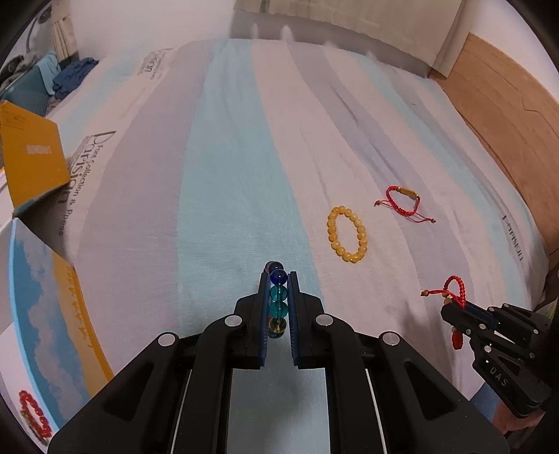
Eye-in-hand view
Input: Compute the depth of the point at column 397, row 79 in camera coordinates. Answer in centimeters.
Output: 72.5cm.
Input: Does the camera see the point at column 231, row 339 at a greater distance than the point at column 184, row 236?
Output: No.
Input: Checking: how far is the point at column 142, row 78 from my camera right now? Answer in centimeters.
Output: 46.3cm.
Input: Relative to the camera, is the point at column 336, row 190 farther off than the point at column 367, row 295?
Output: Yes.
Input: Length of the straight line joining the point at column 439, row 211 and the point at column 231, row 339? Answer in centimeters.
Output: 41.2cm.
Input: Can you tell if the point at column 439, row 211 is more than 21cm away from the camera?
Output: Yes.
